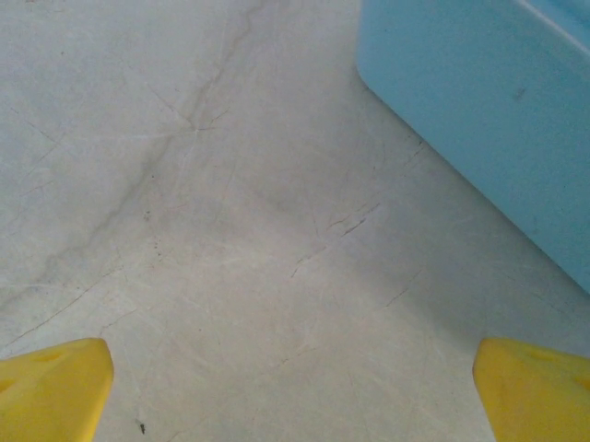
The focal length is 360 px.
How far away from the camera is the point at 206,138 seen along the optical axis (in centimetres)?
13.6

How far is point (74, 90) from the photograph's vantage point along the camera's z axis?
0.14 metres

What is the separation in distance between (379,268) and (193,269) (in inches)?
2.49

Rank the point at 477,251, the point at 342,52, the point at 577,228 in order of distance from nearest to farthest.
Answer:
1. the point at 577,228
2. the point at 477,251
3. the point at 342,52

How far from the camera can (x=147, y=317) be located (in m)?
0.12

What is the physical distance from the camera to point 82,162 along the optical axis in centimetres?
13.6

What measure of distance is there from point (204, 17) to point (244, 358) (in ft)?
0.45

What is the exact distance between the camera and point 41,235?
12.9 centimetres

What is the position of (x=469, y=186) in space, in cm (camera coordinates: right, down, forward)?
(6.4, -1.3, 12.8)

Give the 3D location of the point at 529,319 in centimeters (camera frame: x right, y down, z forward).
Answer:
(7.7, 3.2, 11.6)

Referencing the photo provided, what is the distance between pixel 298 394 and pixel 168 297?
0.174 feet

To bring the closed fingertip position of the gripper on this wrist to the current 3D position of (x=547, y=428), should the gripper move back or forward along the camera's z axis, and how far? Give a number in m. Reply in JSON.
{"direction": "back", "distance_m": 0.023}

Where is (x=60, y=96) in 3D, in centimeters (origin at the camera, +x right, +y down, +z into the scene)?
(-9.2, -5.1, 14.4)

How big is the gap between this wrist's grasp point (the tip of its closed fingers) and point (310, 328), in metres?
0.03

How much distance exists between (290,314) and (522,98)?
0.287 feet

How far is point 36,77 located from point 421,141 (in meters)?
0.16

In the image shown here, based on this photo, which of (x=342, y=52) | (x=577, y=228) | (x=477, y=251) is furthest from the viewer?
(x=342, y=52)

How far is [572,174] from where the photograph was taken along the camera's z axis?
3.38 inches

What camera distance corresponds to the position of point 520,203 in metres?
0.11

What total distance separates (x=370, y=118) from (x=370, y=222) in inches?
1.59

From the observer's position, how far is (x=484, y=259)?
121 mm

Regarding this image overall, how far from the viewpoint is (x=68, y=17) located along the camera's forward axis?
0.504 feet

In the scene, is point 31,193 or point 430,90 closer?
point 430,90

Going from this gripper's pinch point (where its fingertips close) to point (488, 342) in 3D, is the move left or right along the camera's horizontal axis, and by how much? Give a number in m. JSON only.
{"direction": "right", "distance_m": 0.049}

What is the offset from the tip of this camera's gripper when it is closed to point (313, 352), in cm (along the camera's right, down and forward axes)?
(0.7, 0.7, 2.3)

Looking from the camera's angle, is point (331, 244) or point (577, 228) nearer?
point (577, 228)
